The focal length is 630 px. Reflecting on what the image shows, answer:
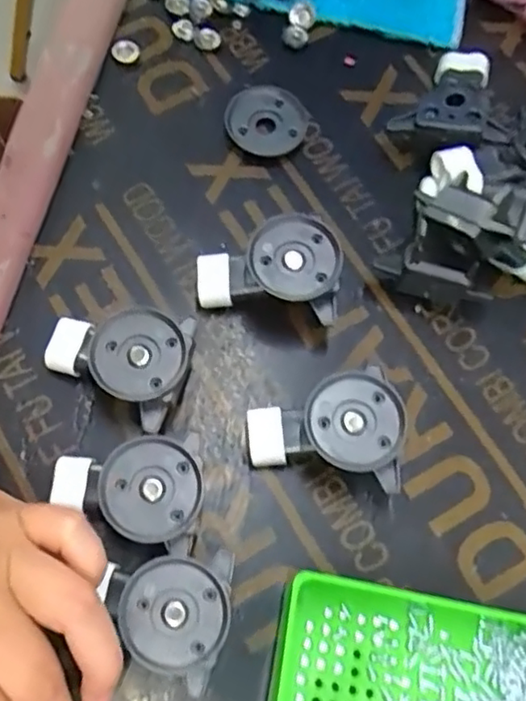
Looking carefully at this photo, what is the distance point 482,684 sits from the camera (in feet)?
0.819

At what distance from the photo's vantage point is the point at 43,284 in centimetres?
31.2

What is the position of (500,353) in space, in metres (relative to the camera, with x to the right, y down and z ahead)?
(0.116, 0.003, 0.322)

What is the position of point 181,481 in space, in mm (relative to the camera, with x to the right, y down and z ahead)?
(-34, 55, 255)

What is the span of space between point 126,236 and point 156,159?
0.165 ft

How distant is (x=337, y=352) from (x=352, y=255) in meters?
0.054

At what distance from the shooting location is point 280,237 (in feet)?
0.990

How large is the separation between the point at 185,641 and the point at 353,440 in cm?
10.8

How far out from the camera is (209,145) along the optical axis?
1.134 feet

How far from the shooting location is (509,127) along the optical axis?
34.8cm

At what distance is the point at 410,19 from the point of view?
39.1cm

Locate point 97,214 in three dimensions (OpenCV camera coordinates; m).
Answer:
(-0.086, -0.069, 0.328)

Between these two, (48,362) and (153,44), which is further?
(153,44)

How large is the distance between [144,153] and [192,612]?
0.239 m

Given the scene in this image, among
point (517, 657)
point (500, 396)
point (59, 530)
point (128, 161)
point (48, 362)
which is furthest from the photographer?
point (128, 161)

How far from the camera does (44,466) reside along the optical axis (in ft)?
0.908

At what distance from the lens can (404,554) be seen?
28.2 centimetres

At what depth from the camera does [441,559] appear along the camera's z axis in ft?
0.925

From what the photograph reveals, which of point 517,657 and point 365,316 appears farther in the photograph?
point 365,316

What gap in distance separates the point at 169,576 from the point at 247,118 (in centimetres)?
23.9

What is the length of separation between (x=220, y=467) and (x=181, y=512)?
4.1 centimetres

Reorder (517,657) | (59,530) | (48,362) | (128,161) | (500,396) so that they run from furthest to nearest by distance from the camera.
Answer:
(128,161) > (500,396) > (48,362) > (517,657) > (59,530)
